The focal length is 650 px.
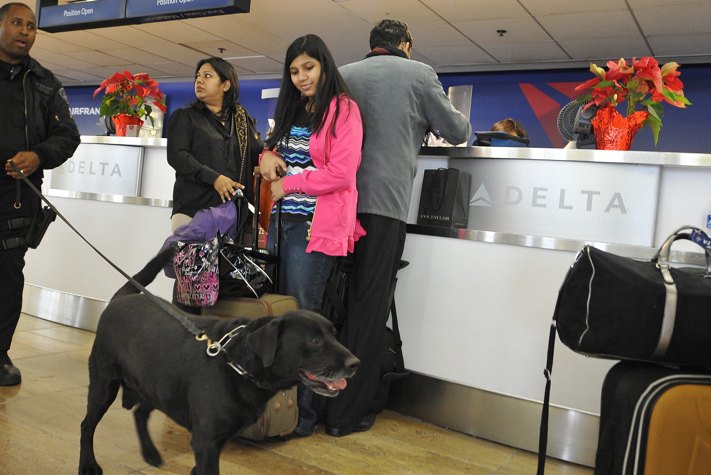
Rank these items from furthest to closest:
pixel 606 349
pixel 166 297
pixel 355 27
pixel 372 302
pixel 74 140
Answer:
1. pixel 355 27
2. pixel 166 297
3. pixel 74 140
4. pixel 372 302
5. pixel 606 349

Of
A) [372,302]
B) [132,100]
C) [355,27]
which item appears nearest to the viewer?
[372,302]

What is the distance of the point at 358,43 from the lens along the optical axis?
8.08 m

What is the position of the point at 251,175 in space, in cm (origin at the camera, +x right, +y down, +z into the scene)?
(-52, -31, 322)

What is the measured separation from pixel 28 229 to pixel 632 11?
17.5ft

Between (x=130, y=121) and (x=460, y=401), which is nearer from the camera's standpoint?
(x=460, y=401)

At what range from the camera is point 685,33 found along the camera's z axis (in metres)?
6.36

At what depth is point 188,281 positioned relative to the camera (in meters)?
2.49

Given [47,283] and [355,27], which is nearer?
[47,283]

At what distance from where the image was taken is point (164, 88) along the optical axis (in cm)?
1183

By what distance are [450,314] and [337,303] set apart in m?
0.58

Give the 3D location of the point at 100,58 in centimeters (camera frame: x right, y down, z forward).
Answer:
(-401, -281, 1015)

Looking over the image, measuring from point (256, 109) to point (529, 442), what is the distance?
29.8 feet

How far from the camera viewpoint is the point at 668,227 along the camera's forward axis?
2739 mm

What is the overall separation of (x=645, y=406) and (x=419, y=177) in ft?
6.13

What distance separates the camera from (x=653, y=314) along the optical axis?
1585 millimetres

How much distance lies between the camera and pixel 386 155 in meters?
2.70

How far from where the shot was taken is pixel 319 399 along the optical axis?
269cm

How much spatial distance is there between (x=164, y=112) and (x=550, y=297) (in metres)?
3.59

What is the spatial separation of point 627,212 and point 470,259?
26.9 inches

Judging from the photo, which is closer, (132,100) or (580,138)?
(580,138)

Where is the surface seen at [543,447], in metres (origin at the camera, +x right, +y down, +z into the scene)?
(0.54, 0.60, 1.88)

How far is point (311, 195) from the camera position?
8.52 ft
